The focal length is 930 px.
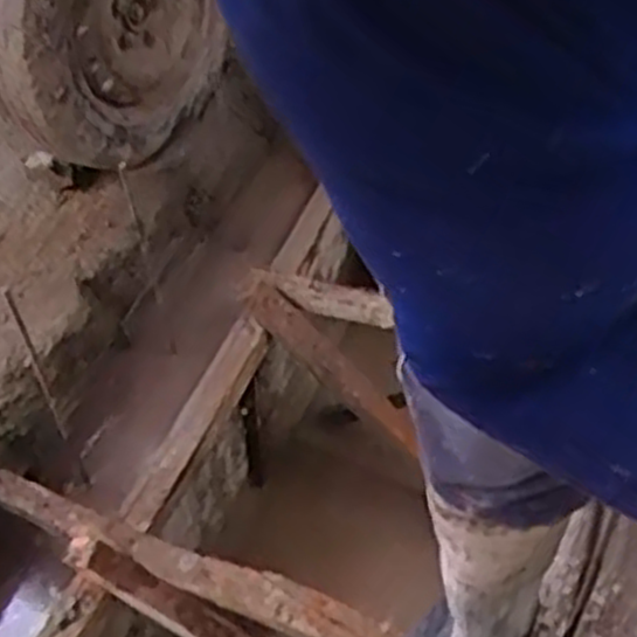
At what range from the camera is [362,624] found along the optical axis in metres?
1.163

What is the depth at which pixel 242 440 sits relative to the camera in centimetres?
170.3

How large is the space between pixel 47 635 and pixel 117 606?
0.176 m

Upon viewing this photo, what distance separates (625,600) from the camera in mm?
1357

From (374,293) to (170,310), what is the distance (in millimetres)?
401

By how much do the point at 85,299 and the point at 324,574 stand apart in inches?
30.40

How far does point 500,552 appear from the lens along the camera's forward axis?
929mm

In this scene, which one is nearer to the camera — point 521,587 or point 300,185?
point 521,587

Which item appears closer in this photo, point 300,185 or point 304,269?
point 304,269

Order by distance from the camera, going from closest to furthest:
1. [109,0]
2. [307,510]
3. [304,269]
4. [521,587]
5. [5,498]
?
[521,587]
[5,498]
[109,0]
[304,269]
[307,510]

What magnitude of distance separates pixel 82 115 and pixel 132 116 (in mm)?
141

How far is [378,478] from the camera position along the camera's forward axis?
1.977 m

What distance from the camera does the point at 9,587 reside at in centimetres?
143.4

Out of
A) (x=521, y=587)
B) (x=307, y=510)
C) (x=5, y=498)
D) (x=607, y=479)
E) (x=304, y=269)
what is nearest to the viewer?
(x=607, y=479)

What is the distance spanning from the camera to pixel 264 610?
121.7 cm

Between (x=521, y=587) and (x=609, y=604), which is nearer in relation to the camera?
(x=521, y=587)

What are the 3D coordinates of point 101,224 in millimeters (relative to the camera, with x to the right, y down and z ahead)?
(-397, -170, 1675)

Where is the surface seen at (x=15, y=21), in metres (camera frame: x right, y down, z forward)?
(-0.473, -0.463, 1.407)

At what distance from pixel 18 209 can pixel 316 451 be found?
0.759 metres

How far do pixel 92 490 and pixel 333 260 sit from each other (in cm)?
71.6

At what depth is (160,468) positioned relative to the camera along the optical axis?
141.1 cm

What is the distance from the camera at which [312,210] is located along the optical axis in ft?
5.729

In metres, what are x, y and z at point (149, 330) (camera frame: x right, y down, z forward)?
(-0.306, 0.021, 1.668)
